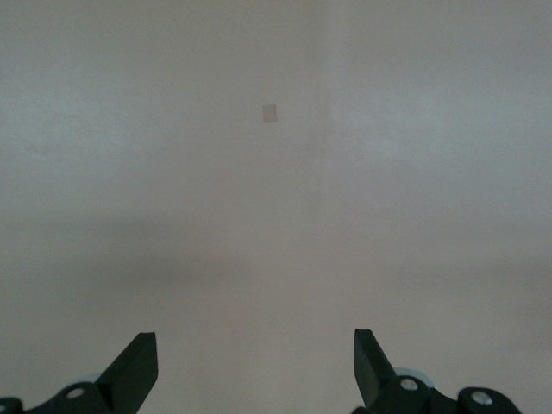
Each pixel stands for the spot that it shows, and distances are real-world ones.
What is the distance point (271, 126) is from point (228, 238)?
0.671ft

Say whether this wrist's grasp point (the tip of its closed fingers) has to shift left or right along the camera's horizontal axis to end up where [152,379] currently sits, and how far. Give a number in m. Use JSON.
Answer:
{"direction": "left", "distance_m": 0.045}

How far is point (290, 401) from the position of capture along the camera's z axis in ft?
2.10

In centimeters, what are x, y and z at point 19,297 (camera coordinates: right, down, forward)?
(-45.9, 15.3, 58.6)

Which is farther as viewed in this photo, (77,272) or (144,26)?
(77,272)

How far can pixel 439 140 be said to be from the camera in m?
0.57

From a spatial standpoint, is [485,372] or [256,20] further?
[485,372]

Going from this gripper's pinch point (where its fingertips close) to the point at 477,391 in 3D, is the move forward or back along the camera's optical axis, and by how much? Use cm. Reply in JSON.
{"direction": "back", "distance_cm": 6.5}

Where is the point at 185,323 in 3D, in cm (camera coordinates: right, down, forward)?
(-17.1, 20.4, 60.6)

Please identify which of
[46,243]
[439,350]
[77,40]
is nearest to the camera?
[77,40]

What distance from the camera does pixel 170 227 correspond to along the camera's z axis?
57.7 centimetres

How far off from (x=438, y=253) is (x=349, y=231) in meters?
0.17

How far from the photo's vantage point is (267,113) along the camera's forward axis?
0.55 meters

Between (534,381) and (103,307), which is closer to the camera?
(103,307)

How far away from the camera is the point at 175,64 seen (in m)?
0.53

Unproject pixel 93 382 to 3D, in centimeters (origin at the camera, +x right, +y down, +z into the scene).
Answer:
(-6.3, 5.8, 11.2)

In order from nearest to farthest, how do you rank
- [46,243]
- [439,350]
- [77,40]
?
1. [77,40]
2. [46,243]
3. [439,350]

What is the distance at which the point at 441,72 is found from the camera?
0.55m

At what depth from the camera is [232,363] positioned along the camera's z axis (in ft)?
2.04

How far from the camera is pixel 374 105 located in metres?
0.56

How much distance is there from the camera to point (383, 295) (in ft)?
2.01

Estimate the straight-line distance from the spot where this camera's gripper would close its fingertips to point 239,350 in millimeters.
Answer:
500

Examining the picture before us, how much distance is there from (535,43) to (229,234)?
0.60 meters

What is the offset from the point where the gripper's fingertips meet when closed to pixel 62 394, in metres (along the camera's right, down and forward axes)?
(-0.056, -0.006, -0.062)

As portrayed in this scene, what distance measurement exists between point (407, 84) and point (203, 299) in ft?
1.68

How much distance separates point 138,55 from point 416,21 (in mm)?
452

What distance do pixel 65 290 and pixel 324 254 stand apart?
0.47m
